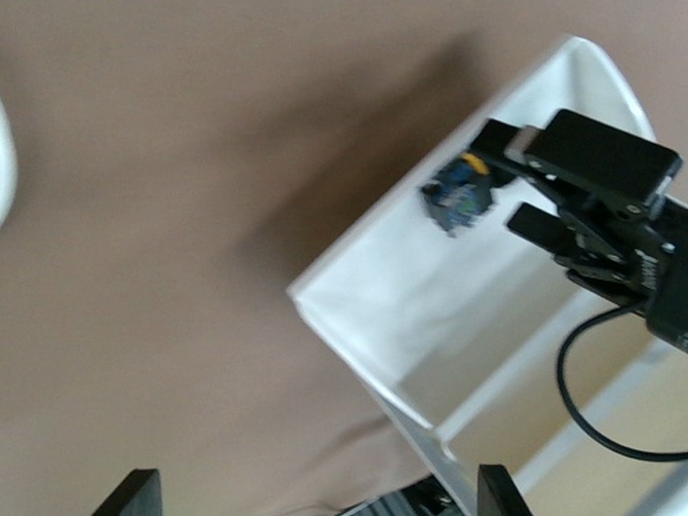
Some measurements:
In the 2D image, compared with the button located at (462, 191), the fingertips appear lower.
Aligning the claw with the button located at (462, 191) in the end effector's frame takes 7.9 centimeters to the right and 10.0 centimeters up.
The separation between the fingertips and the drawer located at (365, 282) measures 23.5 centimeters.
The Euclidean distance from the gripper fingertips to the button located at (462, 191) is 23.2 centimeters.
